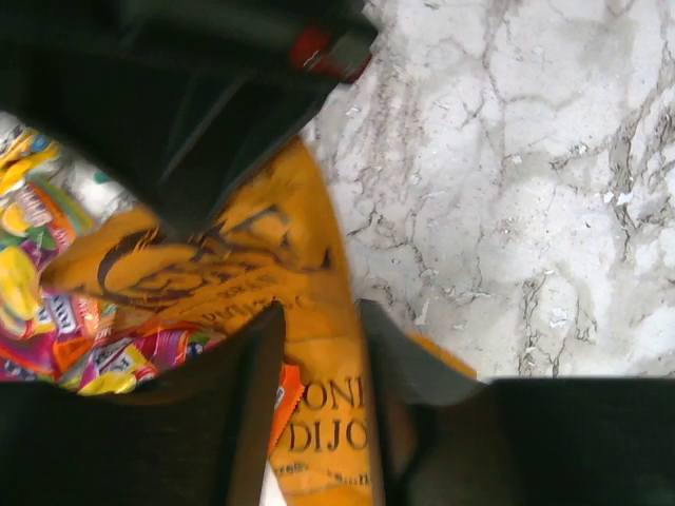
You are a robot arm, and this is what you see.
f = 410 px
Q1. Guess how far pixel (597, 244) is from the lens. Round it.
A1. 28 centimetres

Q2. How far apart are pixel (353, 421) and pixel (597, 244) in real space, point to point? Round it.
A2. 21 centimetres

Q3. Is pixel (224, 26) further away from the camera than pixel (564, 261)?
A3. no

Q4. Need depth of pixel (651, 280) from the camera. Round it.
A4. 28 centimetres

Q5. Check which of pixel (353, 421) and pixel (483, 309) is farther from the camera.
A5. pixel (483, 309)

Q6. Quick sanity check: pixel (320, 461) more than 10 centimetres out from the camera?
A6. yes

